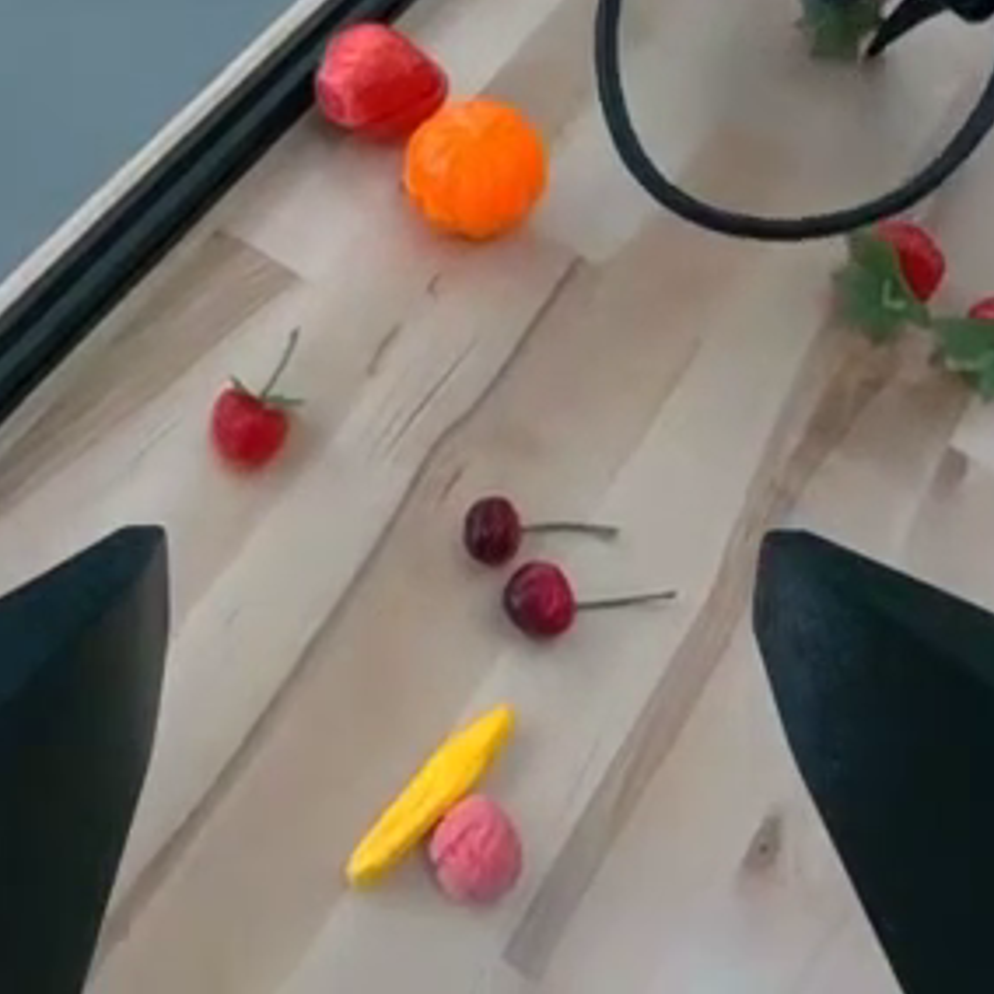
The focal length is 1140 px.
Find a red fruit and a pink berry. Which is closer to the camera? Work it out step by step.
Red fruit: pixel (379, 78), depth ≈ 42.9 cm
Pink berry: pixel (474, 855), depth ≈ 30.6 cm
Comparison: 30.6 < 42.9
Answer: pink berry
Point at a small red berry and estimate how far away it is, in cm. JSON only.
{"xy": [250, 421], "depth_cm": 37.5}
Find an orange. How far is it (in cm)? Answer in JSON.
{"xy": [474, 166], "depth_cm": 41.0}
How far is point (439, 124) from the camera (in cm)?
41.7
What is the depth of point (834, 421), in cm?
39.2
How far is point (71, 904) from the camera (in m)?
0.082
